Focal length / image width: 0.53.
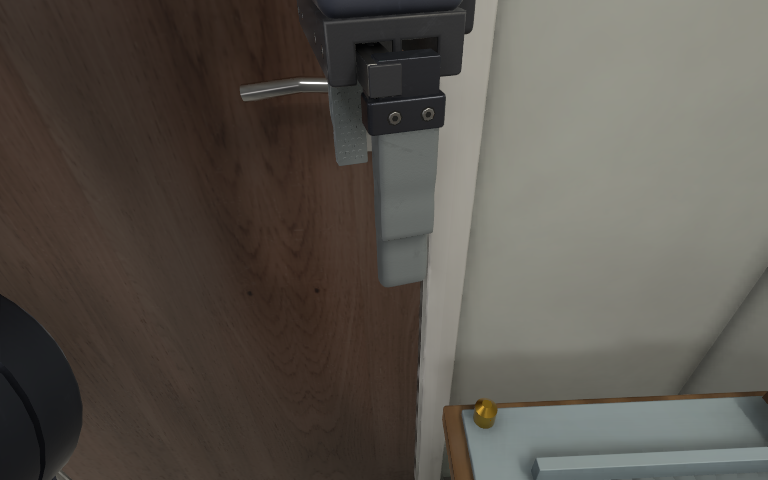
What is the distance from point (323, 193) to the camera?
1.686 ft

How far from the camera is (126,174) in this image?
489 mm

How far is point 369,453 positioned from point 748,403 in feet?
2.393

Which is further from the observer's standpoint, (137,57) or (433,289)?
(433,289)

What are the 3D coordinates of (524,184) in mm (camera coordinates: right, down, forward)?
(173, -68, 514)

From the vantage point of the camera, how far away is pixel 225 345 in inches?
26.84

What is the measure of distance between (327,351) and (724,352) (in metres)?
0.664

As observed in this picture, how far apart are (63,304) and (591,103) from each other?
75.6 cm

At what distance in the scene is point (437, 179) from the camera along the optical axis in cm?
49.3

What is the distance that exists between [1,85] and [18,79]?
0.82 inches

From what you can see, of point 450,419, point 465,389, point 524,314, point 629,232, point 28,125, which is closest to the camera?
point 450,419

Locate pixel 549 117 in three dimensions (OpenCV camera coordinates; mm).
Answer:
(184, -136, 463)

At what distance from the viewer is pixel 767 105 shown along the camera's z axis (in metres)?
0.463

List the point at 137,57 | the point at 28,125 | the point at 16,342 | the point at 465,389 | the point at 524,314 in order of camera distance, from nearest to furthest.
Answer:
1. the point at 16,342
2. the point at 137,57
3. the point at 28,125
4. the point at 524,314
5. the point at 465,389

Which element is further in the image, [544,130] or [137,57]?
[544,130]

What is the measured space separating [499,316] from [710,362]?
1.326 feet

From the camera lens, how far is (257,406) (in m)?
0.793

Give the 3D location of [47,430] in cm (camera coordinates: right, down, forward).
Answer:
(-12.4, 7.0, 15.4)

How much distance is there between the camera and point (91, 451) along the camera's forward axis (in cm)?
87.4

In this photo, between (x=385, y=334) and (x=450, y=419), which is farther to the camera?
(x=385, y=334)

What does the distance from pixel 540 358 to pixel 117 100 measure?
71.8 cm

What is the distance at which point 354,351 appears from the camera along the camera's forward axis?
702mm

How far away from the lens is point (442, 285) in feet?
1.950
